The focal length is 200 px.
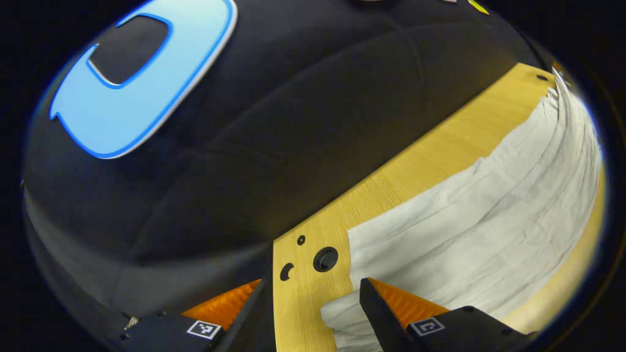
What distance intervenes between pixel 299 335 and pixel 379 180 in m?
0.36

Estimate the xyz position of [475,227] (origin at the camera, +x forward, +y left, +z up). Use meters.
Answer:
(0.177, -0.208, -0.069)

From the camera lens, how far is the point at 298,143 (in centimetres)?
26.4

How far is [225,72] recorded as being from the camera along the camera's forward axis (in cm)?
16.6

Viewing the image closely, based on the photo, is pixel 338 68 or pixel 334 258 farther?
pixel 334 258

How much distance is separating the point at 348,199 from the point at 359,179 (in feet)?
0.18

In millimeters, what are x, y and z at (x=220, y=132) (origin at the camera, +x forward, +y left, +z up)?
(212, 111, 62)

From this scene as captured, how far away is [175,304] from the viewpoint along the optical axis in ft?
0.96

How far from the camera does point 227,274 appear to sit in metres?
0.39

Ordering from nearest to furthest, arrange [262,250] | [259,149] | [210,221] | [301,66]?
[301,66] < [259,149] < [210,221] < [262,250]

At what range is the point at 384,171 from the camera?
387 millimetres

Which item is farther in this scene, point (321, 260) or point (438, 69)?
point (321, 260)

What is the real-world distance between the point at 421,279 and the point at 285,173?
0.26 metres

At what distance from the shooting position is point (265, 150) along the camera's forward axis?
25.4cm

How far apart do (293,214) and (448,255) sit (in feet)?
0.98

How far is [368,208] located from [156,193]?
1.192 feet

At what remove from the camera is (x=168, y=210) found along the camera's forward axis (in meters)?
0.25

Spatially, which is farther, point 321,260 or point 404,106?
point 321,260

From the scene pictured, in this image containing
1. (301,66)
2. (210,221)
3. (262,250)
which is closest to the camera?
(301,66)

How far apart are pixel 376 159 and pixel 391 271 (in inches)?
8.77

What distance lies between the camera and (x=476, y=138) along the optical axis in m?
0.27

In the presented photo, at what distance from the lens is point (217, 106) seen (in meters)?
0.19

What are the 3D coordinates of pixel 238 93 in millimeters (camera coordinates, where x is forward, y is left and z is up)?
(189, 82, 106)
